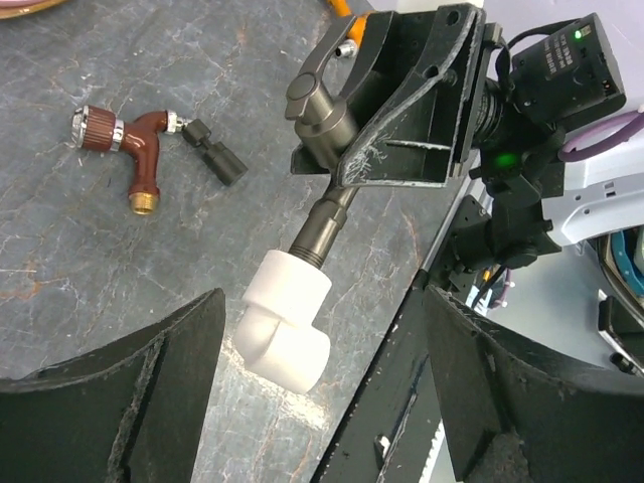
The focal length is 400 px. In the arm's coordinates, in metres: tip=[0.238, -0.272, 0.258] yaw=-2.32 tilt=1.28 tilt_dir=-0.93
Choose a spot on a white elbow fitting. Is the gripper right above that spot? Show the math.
White elbow fitting: pixel (288, 326)
Where the gripper would land: (278, 310)
Offset right in the image ≈ 0.007 m
Offset up in the image ≈ -0.007 m
Image right, in the arm's axes = (cos(yaw), sin(yaw)) = (cos(-2.32), sin(-2.32)) = (-0.681, -0.732)
Image up, in the arm's axes = (-sin(yaw), cos(yaw)) = (0.732, -0.681)
Move = offset right × image right + offset up × image up = 0.007 × (-0.681, -0.732) + (-0.007) × (0.732, -0.681) = (-0.010, 0.000) m
Target = tip + move = (0.238, -0.272) + (-0.010, 0.000) = (0.228, -0.272) m
Length of the move = √((-0.010)² + 0.000²) = 0.010 m
Lined up (within 0.02 m)? 0.010 < 0.02, so yes
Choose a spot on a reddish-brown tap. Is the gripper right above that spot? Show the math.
Reddish-brown tap: pixel (137, 152)
Where the gripper would land: (278, 310)
Offset right in the image ≈ -0.068 m
Offset up in the image ≈ 0.166 m
Image right, in the arm's axes = (cos(yaw), sin(yaw)) = (cos(-2.32), sin(-2.32)) = (-0.681, -0.732)
Image up, in the arm's axes = (-sin(yaw), cos(yaw)) = (0.732, -0.681)
Move = offset right × image right + offset up × image up = -0.068 × (-0.681, -0.732) + 0.166 × (0.732, -0.681) = (0.168, -0.063) m
Target = tip + move = (0.238, -0.272) + (0.168, -0.063) = (0.406, -0.335) m
Length of the move = √(0.168² + (-0.063)²) = 0.179 m
Lined up (within 0.02 m)? 0.179 ≥ 0.02, so no
